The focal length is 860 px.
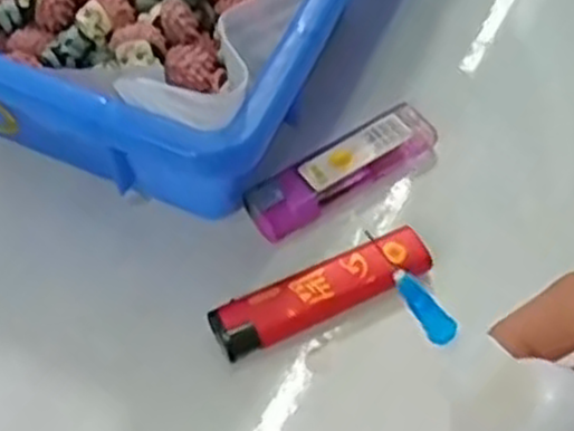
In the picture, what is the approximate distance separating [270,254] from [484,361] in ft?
0.46

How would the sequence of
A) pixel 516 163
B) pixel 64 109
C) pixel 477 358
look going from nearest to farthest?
pixel 477 358 < pixel 64 109 < pixel 516 163

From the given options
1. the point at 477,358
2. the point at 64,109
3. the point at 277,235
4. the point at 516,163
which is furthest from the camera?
the point at 516,163

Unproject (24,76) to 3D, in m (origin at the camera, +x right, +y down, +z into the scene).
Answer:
(-0.086, -0.045, 0.278)

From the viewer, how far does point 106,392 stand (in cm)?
28.1

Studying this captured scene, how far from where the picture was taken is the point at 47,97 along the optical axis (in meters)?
0.27

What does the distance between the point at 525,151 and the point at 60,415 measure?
204 mm

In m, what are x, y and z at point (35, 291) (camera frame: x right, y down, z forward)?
(-0.087, 0.027, 0.298)

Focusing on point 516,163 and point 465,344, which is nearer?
point 465,344

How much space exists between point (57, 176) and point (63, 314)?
5.5cm

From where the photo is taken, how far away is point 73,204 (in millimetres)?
313

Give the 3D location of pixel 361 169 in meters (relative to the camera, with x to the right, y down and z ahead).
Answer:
(0.027, -0.017, 0.320)

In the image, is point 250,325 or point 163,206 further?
point 163,206

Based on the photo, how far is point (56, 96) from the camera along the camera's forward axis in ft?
0.90

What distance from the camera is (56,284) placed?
0.983 ft

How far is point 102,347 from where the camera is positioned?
0.948ft

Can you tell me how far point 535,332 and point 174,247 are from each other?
142 mm

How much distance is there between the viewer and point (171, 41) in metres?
0.32

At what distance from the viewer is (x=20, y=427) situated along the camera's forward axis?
0.901 feet

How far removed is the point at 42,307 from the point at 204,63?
0.11 metres

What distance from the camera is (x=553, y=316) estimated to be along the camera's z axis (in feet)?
0.68

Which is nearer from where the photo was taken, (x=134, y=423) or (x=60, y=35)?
(x=134, y=423)

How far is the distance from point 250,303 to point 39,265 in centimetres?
7.7
